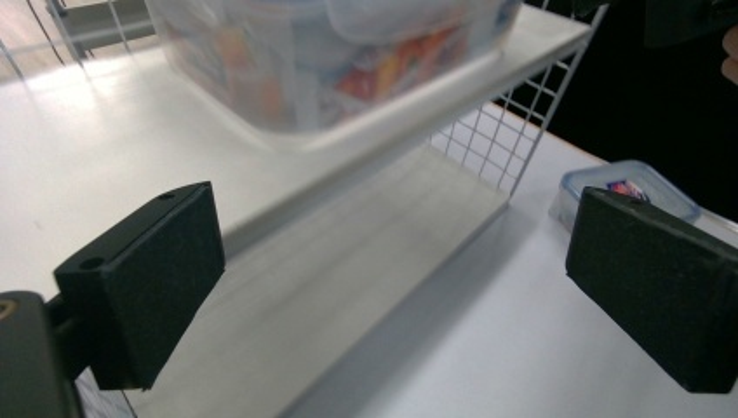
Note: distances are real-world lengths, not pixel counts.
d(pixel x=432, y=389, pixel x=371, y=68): 24.5 centimetres
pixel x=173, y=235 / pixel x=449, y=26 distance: 16.1 centimetres
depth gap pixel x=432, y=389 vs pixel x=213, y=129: 12.6 centimetres
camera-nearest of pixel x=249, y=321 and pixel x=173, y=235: pixel x=173, y=235
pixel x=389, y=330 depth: 32.3 centimetres
